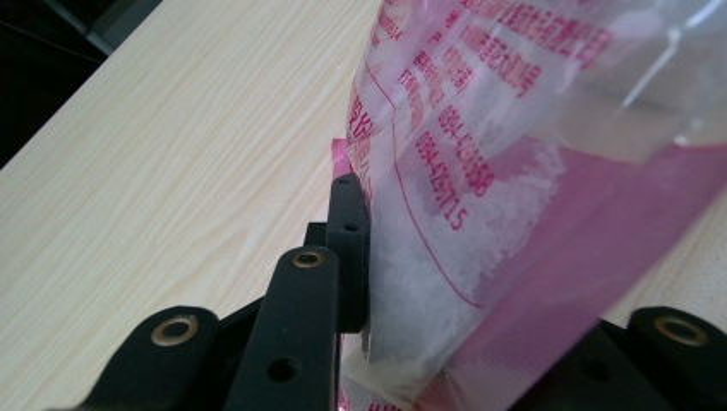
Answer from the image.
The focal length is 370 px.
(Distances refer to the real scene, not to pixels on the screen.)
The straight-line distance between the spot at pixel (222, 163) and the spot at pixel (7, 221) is 251 mm.
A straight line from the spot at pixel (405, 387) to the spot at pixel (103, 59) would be 1945 mm long.
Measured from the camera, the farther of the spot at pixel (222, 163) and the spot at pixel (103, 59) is the spot at pixel (103, 59).
